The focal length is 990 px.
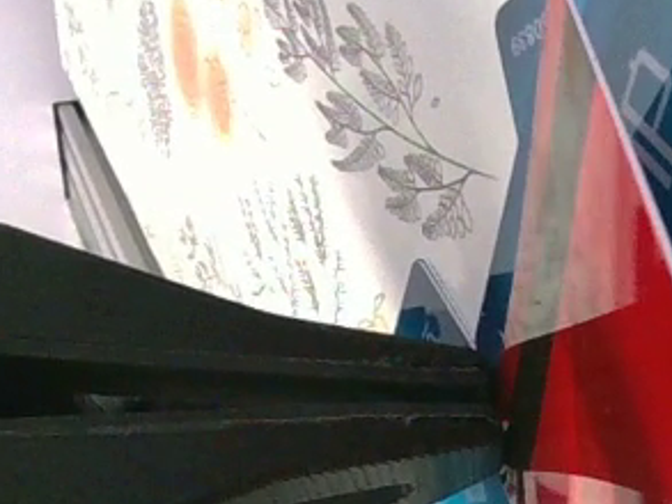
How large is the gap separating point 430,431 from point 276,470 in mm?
23

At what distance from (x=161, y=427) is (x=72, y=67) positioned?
528mm

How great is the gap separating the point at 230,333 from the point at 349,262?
0.077 m

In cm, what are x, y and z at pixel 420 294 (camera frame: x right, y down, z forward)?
(1.6, 0.8, 18.0)

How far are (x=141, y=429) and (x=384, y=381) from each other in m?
0.035

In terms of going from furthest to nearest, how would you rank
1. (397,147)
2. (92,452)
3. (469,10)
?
(397,147), (469,10), (92,452)

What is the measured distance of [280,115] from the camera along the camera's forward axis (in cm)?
24.0

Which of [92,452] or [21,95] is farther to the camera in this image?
[21,95]

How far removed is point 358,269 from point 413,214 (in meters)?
0.033

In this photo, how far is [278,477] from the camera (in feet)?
0.418

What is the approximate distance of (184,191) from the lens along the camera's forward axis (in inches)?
14.41

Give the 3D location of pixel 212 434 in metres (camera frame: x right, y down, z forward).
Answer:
(-0.016, 0.024, 0.128)

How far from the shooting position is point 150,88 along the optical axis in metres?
0.396

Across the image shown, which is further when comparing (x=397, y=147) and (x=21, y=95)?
(x=21, y=95)

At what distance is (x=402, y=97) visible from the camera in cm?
17.4

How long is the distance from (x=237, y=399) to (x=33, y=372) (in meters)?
0.028

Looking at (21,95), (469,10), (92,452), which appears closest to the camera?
(92,452)

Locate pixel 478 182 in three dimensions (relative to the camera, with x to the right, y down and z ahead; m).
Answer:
(0.022, -0.011, 0.152)

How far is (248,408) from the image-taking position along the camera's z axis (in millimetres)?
144

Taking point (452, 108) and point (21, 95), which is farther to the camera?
point (21, 95)

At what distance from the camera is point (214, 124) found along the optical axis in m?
0.304

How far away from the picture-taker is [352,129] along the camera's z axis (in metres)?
0.199

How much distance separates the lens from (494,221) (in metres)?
0.149
